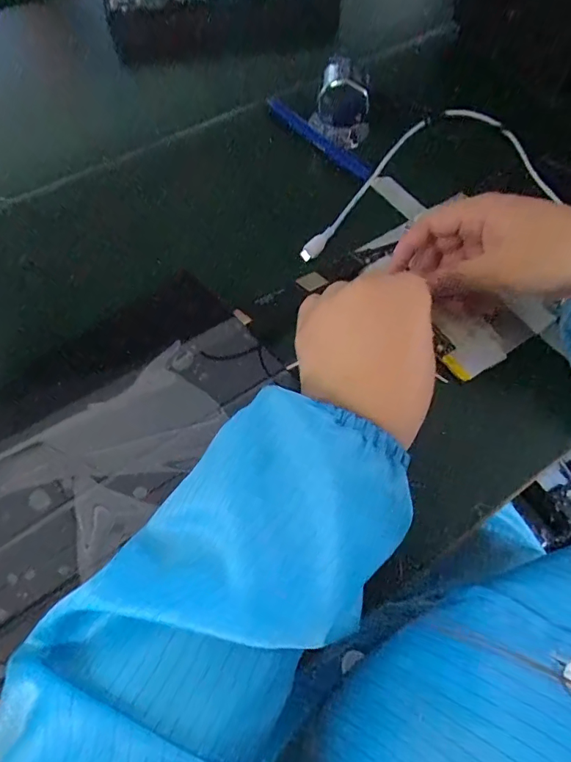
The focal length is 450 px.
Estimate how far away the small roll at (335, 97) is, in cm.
39.1
